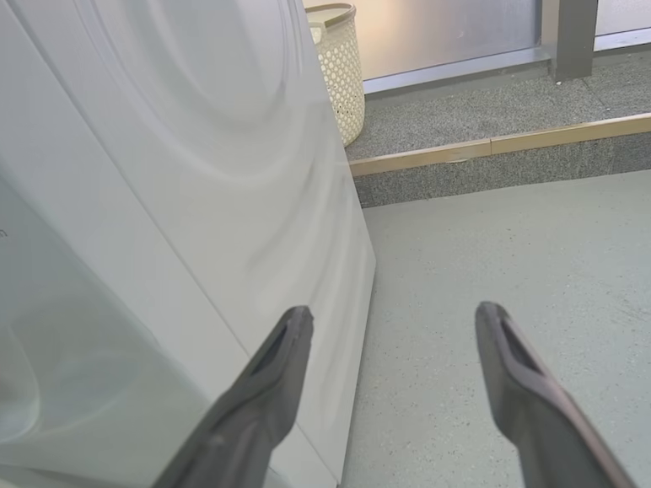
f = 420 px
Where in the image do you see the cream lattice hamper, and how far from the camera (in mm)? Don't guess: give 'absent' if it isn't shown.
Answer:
column 341, row 67, 841 millimetres
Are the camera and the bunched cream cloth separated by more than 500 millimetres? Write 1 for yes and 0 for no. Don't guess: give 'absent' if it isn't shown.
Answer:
absent
